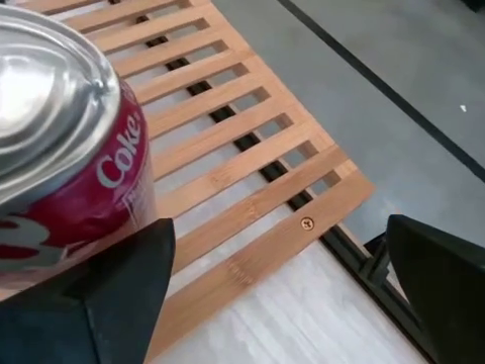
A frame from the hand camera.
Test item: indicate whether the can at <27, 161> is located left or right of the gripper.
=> left
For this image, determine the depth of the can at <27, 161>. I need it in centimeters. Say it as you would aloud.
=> seven centimetres
